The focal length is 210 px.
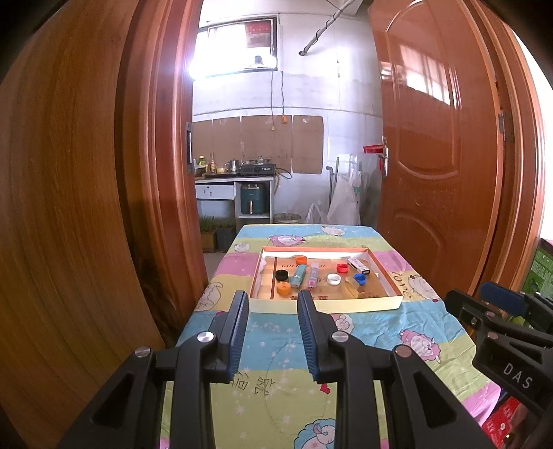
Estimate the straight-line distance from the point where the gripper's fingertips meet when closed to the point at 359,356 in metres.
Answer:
0.07

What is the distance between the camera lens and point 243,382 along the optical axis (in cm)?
23.7

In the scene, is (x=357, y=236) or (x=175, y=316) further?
(x=357, y=236)

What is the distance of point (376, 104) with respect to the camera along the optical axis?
1.87 metres

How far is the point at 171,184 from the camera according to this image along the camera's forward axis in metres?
0.31

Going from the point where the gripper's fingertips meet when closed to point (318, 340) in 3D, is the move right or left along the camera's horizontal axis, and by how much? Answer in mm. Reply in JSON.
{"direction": "right", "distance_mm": 18}

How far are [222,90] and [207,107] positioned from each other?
263 millimetres

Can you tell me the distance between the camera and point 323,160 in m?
2.18

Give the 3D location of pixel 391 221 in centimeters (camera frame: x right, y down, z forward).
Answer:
(66.1, -11.2, 107.1)

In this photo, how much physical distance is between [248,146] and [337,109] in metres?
1.09

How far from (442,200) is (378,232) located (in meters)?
0.62

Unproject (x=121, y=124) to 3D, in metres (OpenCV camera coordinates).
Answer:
(-0.223, -0.171, 0.215)

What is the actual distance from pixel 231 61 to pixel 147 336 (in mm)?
2760

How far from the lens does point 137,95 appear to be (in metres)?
0.20

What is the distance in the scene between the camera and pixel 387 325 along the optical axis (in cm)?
32.4

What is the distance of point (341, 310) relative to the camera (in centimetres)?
36.5

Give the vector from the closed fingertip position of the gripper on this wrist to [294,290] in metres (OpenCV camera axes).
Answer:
(0.043, 0.069, 0.310)

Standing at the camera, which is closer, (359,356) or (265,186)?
(359,356)

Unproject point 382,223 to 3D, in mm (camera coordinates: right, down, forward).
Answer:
(666, -112, 1187)

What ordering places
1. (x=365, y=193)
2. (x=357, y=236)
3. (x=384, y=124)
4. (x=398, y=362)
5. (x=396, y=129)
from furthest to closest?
(x=365, y=193) → (x=384, y=124) → (x=396, y=129) → (x=357, y=236) → (x=398, y=362)

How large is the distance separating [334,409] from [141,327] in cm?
27.7

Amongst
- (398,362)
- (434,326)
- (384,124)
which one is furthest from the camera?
(384,124)

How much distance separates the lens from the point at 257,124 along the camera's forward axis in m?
2.07

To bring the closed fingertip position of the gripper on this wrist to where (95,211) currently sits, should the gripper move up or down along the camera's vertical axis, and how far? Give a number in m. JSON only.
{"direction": "up", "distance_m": 0.066}

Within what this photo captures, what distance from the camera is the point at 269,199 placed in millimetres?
2008

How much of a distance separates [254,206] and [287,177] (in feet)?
1.75

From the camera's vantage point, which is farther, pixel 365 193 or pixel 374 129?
pixel 374 129
